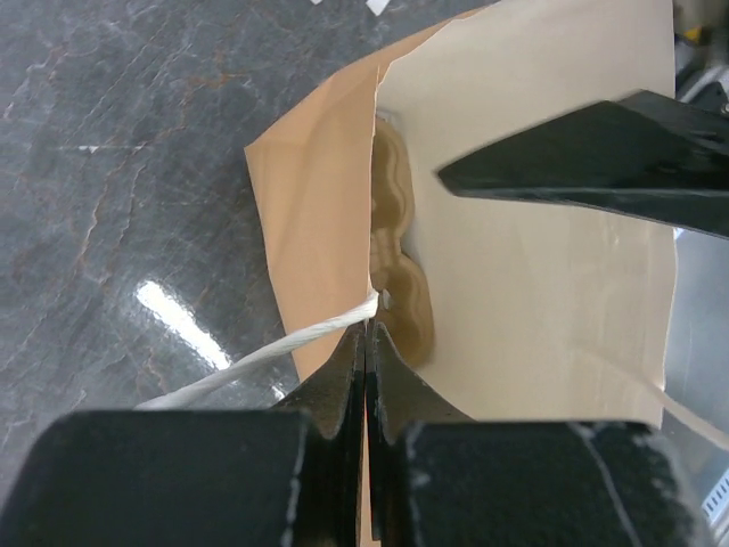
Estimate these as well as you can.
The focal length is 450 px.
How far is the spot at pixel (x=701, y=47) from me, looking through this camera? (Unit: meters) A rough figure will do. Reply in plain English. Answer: Somewhere near 0.53 meters.
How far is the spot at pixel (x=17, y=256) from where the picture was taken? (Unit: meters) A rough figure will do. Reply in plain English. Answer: Roughly 0.32 meters from the viewpoint.
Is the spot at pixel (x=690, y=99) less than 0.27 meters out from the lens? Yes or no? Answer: No
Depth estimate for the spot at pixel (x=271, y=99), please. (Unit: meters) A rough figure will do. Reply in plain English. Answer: Estimated at 0.37 meters.
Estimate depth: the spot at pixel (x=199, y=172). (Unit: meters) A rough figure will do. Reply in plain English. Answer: Looks like 0.36 meters.
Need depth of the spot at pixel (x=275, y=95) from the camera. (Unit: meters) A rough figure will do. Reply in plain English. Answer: The depth is 0.37 meters.
